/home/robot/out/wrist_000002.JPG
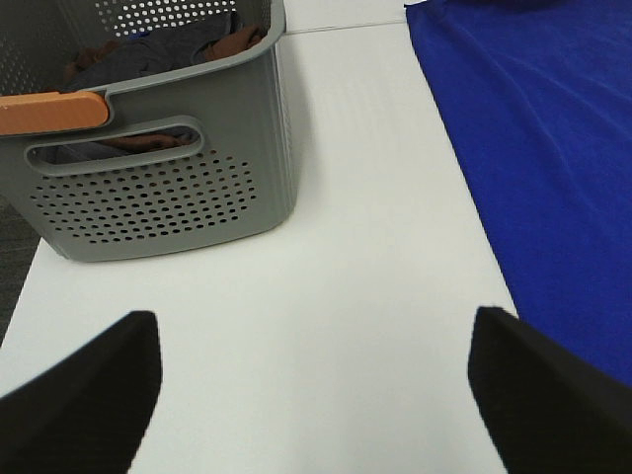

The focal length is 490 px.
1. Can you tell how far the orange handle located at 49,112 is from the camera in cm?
It's roughly 30 cm from the lens.
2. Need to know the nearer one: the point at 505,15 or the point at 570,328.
The point at 570,328 is nearer.
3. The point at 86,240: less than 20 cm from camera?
no
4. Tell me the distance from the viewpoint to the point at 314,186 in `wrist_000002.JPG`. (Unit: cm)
That's 50 cm.
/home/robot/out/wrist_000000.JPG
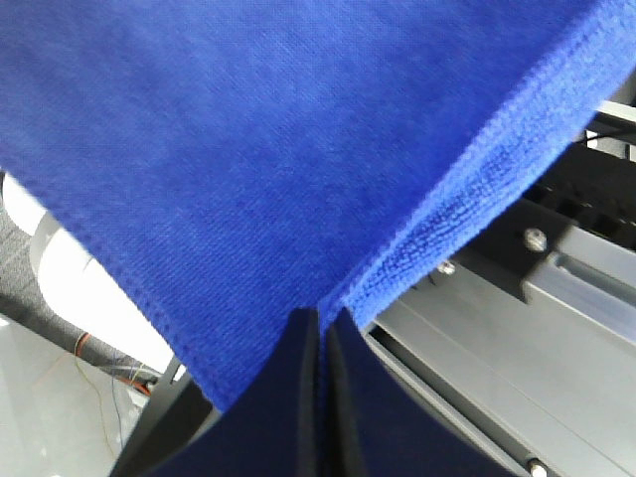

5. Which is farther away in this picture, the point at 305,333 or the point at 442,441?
The point at 305,333 is further away.
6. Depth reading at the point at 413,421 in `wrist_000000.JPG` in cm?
It's about 7 cm away.
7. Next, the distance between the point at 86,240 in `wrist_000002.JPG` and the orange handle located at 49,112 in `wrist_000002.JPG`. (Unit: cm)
I'd say 15 cm.
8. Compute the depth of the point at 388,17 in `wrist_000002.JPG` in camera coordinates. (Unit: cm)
About 69 cm from the camera.
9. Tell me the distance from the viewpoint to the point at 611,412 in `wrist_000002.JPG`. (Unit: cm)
7 cm, roughly.
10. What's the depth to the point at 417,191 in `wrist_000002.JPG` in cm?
Its depth is about 48 cm.
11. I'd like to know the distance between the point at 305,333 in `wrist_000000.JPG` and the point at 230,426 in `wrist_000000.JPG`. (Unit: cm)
Best guess: 3 cm.
